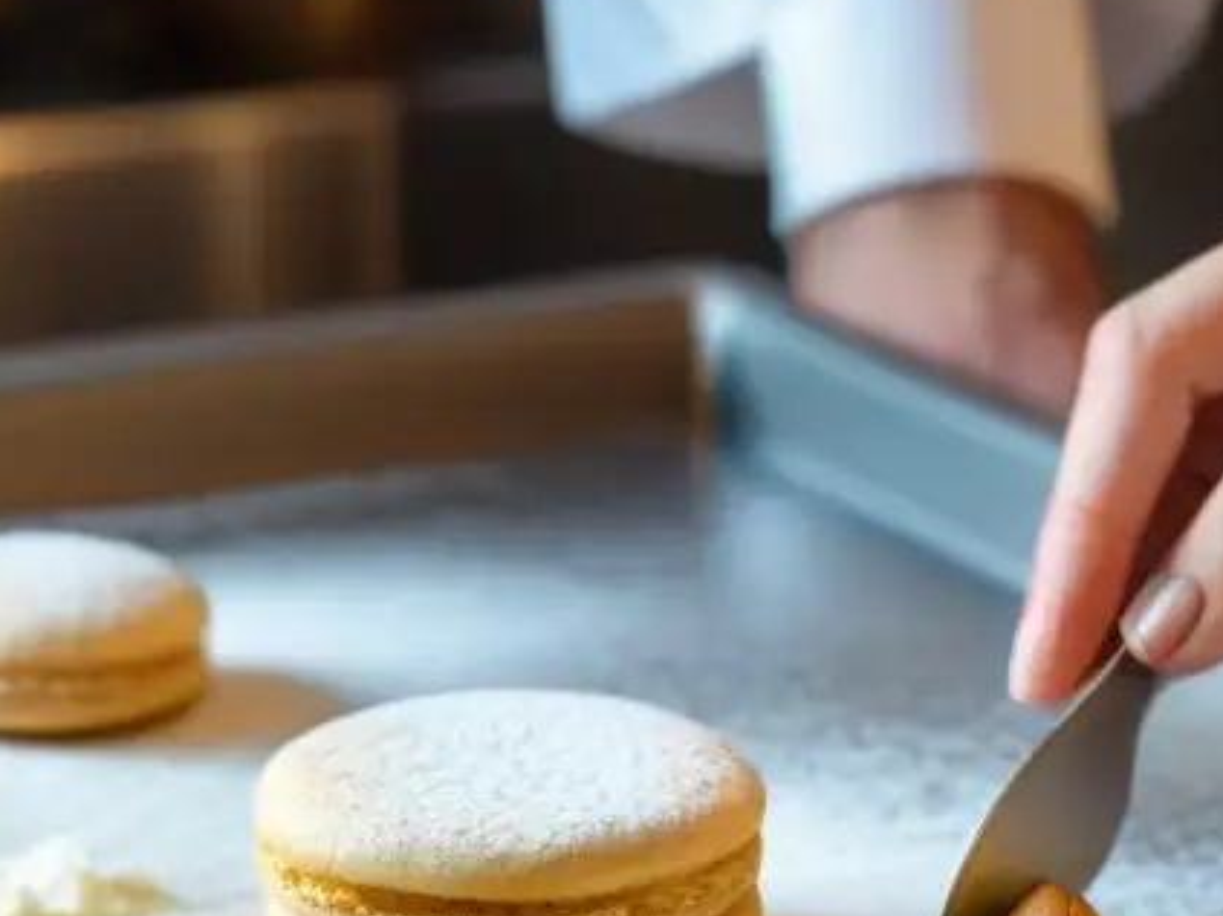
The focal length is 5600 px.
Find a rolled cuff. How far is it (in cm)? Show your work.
Position in the image: (929, 59)
Opposite edges: (761, 44), (1100, 70)
Size in the image = √((1100 − 761)² + (70 − 44)²) = 340 px
Actual size ≈ 6.1 cm
Depth = focal length × actual size / size in the image = 5600 × 6.1 / 340 = 100.5 cm
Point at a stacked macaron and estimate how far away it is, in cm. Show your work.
Position in the image: (513, 888)
Opposite edges: (264, 876), (756, 888)
Size in the image = √((756 − 264)² + (888 − 876)²) = 492 px
Actual size ≈ 6.5 cm
Depth = focal length × actual size / size in the image = 5600 × 6.5 / 492 = 74.0 cm
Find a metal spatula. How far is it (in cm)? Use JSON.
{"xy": [1053, 807], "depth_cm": 78.6}
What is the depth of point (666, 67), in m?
1.07
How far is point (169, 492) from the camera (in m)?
0.95
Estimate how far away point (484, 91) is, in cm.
123.1
